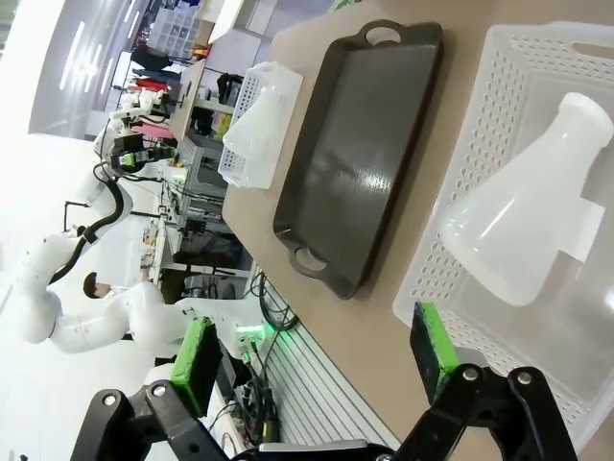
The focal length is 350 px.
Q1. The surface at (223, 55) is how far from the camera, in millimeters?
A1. 5368 millimeters

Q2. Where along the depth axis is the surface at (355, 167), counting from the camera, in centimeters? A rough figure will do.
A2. 52 centimeters

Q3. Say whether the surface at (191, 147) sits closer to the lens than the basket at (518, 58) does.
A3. nope

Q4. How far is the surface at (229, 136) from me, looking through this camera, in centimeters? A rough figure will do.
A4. 80 centimeters

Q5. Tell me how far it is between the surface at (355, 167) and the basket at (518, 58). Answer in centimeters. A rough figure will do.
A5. 30 centimeters

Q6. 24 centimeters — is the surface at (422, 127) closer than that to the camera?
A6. nope

